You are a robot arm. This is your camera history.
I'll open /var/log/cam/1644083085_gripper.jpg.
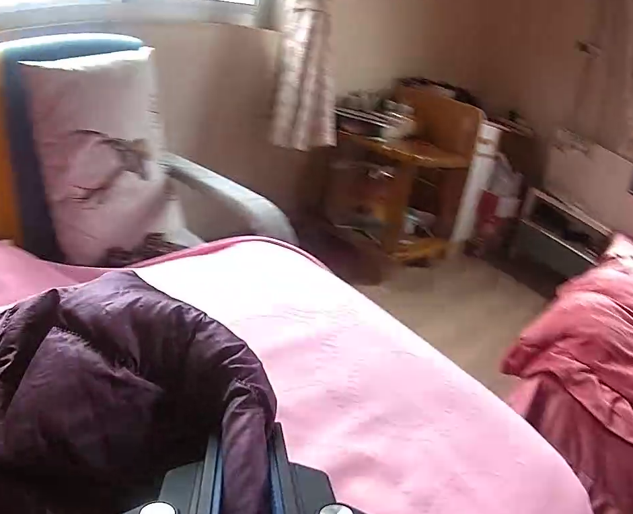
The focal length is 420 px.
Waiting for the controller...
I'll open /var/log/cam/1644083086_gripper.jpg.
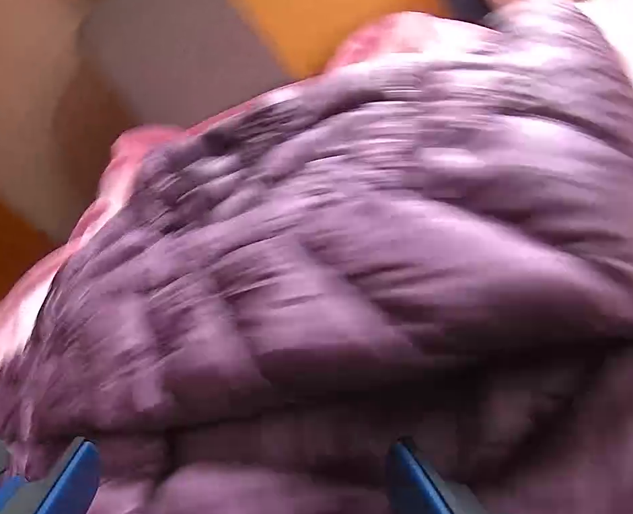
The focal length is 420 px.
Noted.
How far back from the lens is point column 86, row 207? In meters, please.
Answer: about 1.41 meters
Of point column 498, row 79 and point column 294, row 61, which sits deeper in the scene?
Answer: point column 294, row 61
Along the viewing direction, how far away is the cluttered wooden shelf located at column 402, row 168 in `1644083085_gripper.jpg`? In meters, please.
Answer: about 1.62 meters
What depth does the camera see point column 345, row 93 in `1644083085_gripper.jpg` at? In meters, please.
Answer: about 1.83 meters
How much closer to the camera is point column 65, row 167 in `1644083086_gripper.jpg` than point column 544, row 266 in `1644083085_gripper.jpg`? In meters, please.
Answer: 1.08 meters
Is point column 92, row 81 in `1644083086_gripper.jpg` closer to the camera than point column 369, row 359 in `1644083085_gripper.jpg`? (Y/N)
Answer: N
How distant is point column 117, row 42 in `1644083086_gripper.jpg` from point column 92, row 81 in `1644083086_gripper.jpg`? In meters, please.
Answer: about 0.35 meters
